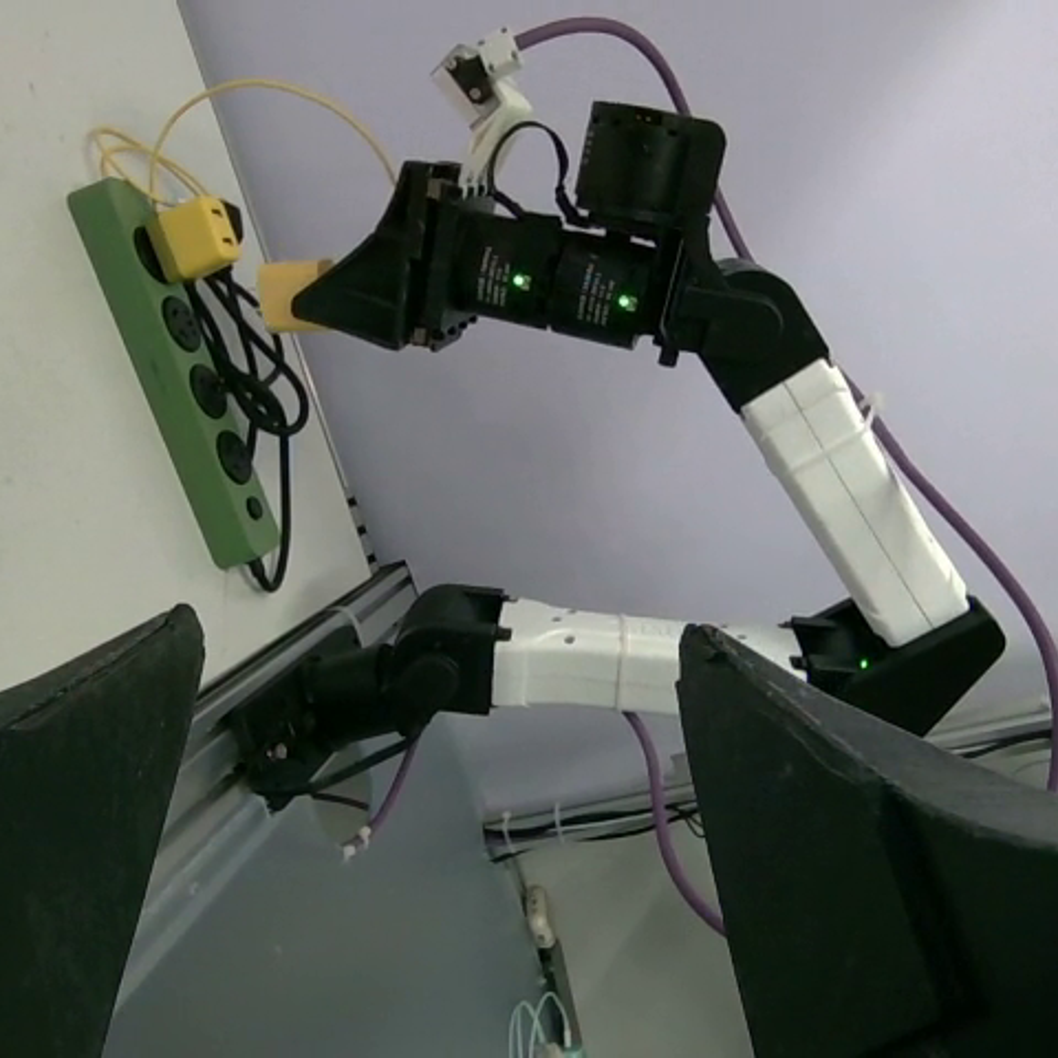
If the fingers spread to 3 cm, is the yellow plug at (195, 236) too wide for them? Yes or no?
Answer: yes
Is the green power strip over 8.5 cm across? Yes or no?
Answer: no
